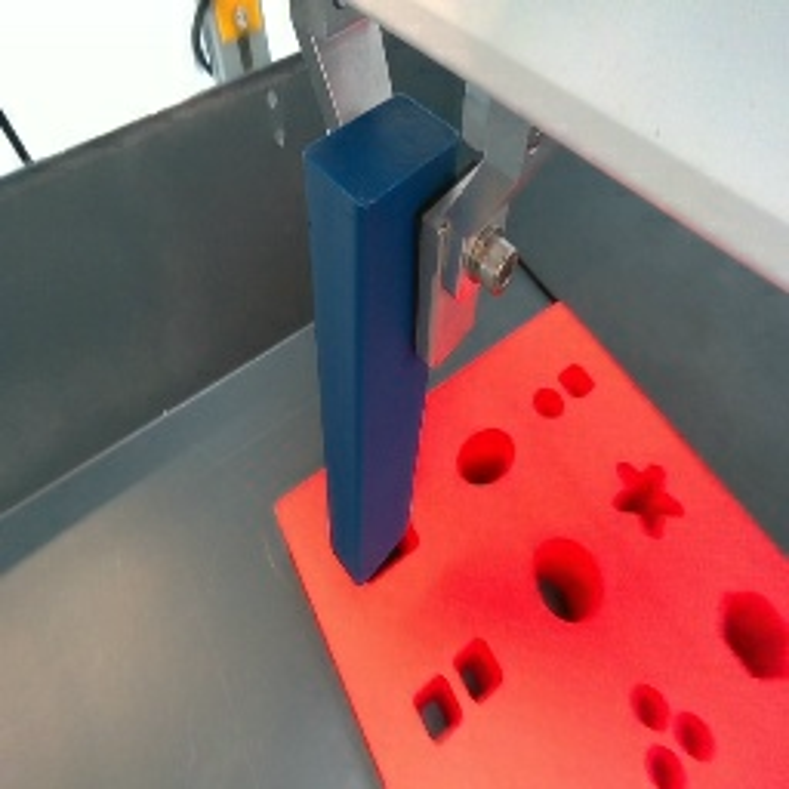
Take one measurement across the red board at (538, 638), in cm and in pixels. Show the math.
Physical size: about 23.2 cm
Opposite edges: (373, 756), (735, 499)
Size in the image = sqrt((735 - 373)^2 + (756 - 499)^2) = 444 px
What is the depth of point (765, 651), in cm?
25.6
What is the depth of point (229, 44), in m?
0.346
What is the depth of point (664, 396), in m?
0.357
